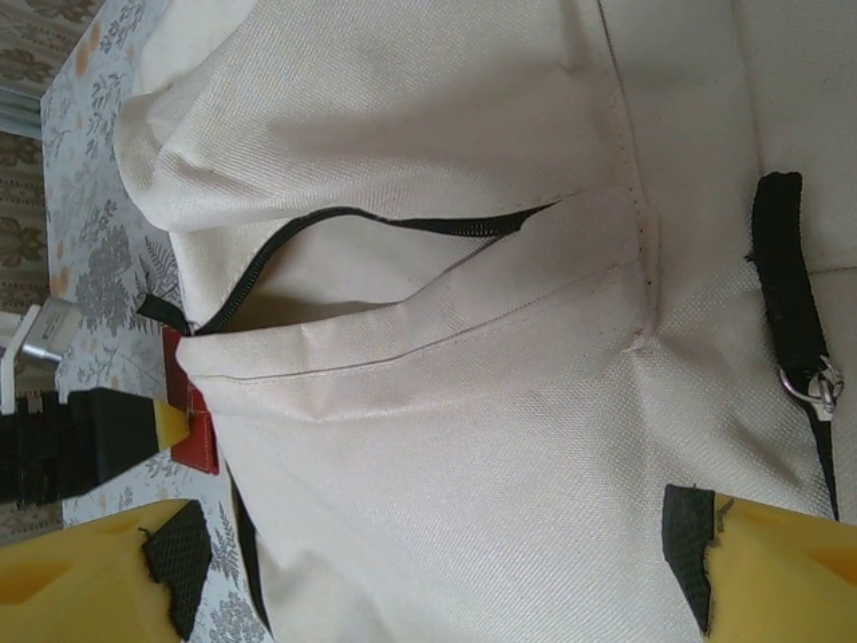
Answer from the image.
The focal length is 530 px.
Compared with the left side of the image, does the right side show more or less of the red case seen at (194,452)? less
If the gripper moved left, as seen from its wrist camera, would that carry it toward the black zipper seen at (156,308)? yes
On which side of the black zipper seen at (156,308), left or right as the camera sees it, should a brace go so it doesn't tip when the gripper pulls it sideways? right
